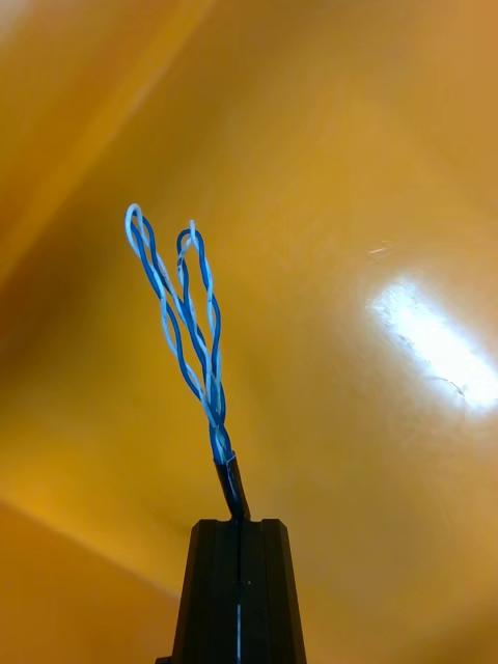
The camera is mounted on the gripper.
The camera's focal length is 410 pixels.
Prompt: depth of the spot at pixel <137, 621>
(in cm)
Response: The spot at pixel <137, 621> sits about 16.0 centimeters away.

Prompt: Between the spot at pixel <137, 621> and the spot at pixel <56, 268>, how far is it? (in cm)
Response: Roughly 13.9 centimeters in a straight line.

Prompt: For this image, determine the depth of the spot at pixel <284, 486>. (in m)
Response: Approximately 0.167 meters.

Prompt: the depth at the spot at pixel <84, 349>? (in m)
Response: Looks like 0.141 meters.

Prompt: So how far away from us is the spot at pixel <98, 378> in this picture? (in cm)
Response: Its depth is about 14.5 centimeters.

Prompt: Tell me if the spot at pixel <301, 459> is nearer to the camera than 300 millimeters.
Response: yes

